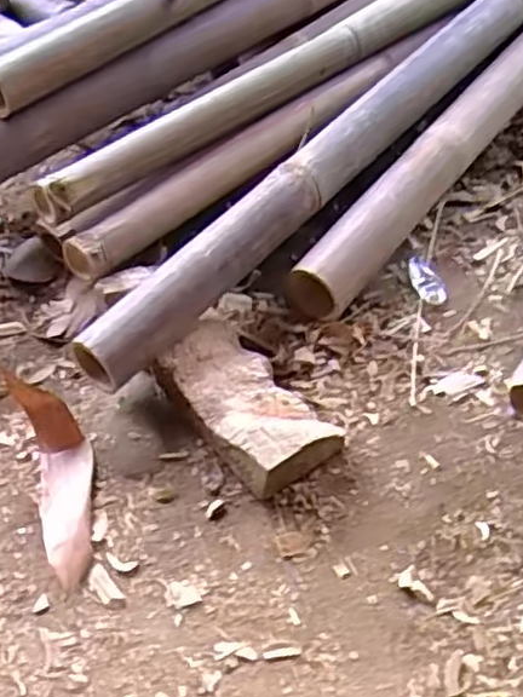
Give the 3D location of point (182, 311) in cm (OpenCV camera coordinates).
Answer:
(-7.8, -3.5, 72.5)

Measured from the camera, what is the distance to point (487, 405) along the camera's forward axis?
761 mm

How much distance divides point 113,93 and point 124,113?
40mm

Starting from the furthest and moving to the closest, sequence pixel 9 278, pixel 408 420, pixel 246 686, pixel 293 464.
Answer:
pixel 9 278, pixel 408 420, pixel 293 464, pixel 246 686

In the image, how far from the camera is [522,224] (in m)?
0.935

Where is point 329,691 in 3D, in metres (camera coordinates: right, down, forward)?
(0.054, 0.275, 0.595)

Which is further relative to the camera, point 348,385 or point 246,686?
point 348,385

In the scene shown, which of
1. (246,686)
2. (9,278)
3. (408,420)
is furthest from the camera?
(9,278)

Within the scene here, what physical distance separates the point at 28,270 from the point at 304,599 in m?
0.491

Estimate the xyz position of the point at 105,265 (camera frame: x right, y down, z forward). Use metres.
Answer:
(-0.167, -0.088, 0.800)

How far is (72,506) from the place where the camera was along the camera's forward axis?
68.0cm

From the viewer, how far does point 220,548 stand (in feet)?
2.194

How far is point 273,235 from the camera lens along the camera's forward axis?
795 millimetres

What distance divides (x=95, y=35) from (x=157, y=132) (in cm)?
14.7

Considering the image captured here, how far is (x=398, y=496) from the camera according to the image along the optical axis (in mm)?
706

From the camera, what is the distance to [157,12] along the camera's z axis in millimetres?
948

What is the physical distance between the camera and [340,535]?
2.234 feet

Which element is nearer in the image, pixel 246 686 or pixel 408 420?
pixel 246 686

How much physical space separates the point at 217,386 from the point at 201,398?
0.87 inches

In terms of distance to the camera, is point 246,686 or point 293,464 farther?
point 293,464

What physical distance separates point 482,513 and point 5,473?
0.455 metres

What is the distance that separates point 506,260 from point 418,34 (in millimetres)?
400

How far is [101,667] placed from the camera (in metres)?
0.604
